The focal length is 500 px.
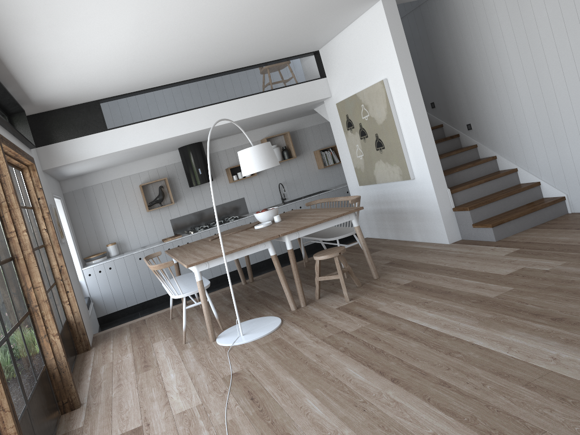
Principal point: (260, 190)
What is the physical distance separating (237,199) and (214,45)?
375cm

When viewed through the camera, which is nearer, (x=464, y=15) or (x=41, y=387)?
(x=41, y=387)

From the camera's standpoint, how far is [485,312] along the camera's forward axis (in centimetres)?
346

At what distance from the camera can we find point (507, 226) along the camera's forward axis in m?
5.24

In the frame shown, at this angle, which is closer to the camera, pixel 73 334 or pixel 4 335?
pixel 4 335

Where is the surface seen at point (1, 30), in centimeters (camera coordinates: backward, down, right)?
(-354, -113, -184)

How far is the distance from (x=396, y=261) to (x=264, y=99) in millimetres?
2892

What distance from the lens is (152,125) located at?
6530mm

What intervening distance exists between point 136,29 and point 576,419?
4.00 metres

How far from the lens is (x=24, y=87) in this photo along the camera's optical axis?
498 centimetres

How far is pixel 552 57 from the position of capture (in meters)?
5.15

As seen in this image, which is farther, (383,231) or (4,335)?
(383,231)

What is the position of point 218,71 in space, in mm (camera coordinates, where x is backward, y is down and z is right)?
(-6748, -1605, -582)

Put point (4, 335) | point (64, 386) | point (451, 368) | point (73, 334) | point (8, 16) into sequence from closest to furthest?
1. point (451, 368)
2. point (4, 335)
3. point (8, 16)
4. point (64, 386)
5. point (73, 334)

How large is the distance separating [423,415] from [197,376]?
191 cm

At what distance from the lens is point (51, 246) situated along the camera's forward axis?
5.56 meters

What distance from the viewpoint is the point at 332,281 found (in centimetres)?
550

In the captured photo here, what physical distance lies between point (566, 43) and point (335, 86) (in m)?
2.90

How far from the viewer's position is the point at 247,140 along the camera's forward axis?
8867mm

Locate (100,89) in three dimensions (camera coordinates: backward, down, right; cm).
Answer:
(-591, -119, -190)

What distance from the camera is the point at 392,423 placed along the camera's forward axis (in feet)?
8.04

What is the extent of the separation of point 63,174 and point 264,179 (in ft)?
11.1

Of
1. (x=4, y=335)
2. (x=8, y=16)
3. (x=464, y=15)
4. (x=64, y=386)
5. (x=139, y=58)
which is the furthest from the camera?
(x=464, y=15)
